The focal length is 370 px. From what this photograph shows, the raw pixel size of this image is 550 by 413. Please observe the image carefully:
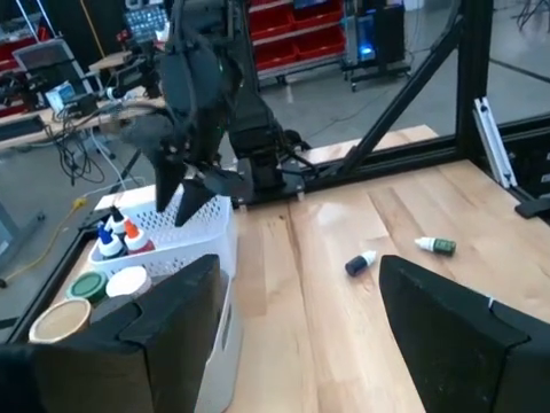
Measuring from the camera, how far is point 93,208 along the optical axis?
286.1 cm

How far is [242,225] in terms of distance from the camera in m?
0.640

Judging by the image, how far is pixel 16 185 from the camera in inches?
140.63

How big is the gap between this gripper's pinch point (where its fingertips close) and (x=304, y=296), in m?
0.376

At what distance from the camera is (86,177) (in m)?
3.341

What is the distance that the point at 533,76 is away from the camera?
10.012 feet

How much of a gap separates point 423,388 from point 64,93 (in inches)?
95.96

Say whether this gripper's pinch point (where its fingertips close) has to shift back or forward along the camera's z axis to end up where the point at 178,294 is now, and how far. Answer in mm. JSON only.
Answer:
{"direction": "back", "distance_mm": 31}

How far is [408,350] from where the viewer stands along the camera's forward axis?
0.295ft

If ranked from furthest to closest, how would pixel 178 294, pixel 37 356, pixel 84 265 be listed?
pixel 84 265
pixel 178 294
pixel 37 356

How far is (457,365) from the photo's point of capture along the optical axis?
7.0 cm

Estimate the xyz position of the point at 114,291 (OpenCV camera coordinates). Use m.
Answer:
(-0.168, 0.089, 0.382)

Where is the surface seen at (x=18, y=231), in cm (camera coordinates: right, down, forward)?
(-185.4, 17.8, 262.9)

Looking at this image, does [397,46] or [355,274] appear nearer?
[355,274]

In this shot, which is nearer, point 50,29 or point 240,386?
point 240,386

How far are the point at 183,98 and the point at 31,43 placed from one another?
4747 mm

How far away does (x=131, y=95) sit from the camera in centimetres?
199.8

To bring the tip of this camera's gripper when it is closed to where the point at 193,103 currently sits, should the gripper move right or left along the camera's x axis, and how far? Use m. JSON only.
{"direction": "left", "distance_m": 0.089}

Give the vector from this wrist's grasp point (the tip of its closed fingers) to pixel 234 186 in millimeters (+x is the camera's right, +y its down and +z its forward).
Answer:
(-54, -42, 302)

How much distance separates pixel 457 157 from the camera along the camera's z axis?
26.44 inches

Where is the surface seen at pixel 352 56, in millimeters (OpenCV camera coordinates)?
(859, -1665, 4147)

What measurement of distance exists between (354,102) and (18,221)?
311.8 centimetres

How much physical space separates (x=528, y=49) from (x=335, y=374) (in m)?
4.593

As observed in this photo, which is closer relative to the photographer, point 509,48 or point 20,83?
point 20,83

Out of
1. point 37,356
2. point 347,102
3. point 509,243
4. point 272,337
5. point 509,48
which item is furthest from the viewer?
point 509,48

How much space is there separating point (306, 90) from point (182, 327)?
4.444 m

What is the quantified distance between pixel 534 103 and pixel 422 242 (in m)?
2.980
